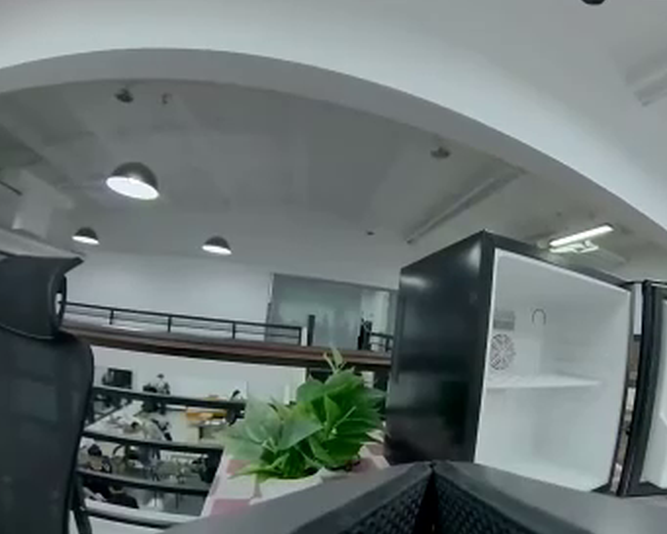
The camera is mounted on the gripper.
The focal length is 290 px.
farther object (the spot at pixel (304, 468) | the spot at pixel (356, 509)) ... The spot at pixel (304, 468).
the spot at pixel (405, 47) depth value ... 1.36 m.
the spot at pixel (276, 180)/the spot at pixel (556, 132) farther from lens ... The spot at pixel (276, 180).
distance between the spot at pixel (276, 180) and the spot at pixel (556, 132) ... 3.42 m.
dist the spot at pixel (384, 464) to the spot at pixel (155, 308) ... 6.15 m.
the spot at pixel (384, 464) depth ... 0.61 m.
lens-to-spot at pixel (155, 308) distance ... 5.64 m.
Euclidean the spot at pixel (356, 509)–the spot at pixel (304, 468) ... 0.41 m.
